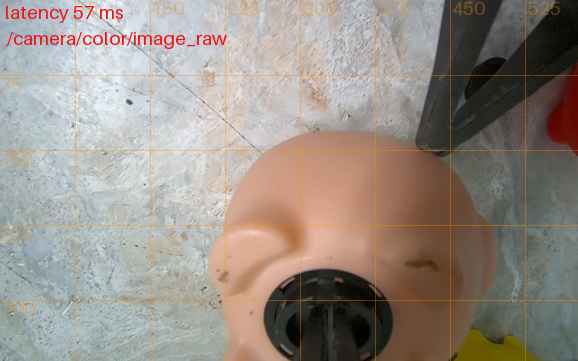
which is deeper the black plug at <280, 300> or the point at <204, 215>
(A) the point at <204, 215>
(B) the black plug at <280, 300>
A
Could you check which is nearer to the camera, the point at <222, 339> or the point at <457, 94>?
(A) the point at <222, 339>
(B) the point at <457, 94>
B
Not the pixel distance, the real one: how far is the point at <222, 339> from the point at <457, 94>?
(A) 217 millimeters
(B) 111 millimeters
A
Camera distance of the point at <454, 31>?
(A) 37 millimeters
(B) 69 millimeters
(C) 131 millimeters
B
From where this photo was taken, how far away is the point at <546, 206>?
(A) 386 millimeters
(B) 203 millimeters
B
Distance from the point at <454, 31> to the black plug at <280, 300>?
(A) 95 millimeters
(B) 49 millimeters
A
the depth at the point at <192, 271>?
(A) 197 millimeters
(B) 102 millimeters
A
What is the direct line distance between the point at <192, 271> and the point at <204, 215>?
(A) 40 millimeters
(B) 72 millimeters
A
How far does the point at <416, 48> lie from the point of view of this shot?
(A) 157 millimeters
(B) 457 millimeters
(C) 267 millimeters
A
